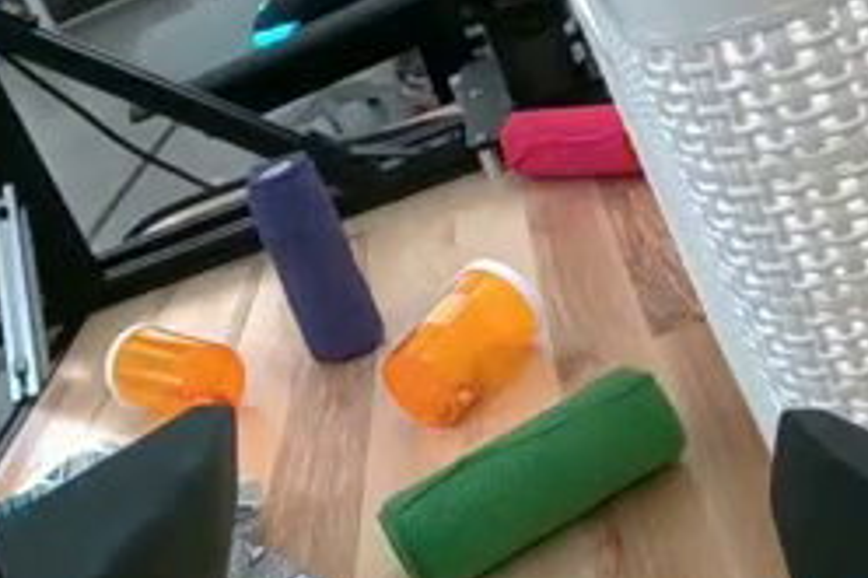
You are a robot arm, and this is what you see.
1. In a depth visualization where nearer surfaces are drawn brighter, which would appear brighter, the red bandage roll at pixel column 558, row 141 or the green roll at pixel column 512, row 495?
the green roll
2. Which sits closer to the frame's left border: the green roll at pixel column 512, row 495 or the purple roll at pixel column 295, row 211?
the purple roll
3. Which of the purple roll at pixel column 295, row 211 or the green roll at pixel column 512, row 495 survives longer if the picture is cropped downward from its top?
the green roll
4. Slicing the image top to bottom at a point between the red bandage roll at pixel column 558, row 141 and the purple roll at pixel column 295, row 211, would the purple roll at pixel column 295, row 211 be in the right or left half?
left
